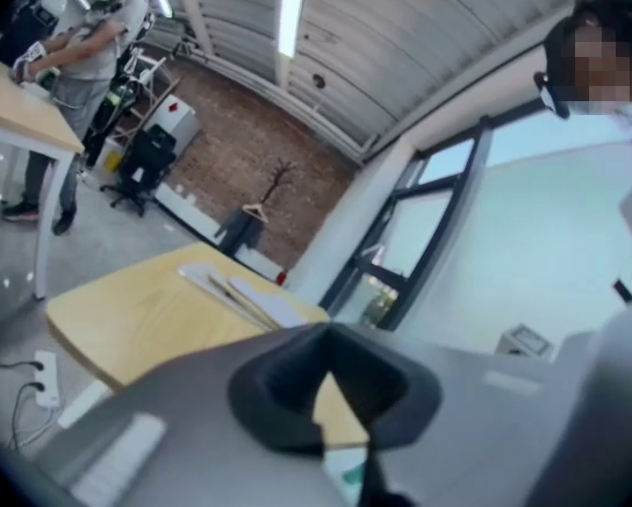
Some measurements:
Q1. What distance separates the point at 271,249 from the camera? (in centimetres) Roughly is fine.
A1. 276

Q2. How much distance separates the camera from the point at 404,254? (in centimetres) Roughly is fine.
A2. 133

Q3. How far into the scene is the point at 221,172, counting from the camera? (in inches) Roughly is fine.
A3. 97

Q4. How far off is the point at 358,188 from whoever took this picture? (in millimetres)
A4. 2104

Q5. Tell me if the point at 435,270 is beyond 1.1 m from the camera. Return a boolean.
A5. false

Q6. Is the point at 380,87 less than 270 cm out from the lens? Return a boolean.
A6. true

